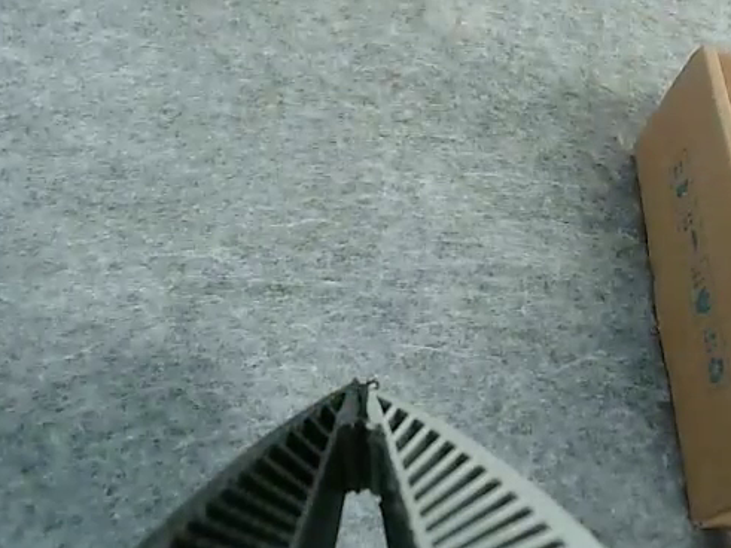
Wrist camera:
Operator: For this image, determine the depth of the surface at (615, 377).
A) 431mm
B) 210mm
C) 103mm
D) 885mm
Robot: B)
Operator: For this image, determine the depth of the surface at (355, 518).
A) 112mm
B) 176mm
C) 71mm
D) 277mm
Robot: B)
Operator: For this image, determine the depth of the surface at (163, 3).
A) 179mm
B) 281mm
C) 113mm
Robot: B)
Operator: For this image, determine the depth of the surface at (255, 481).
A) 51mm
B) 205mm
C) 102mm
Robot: C)
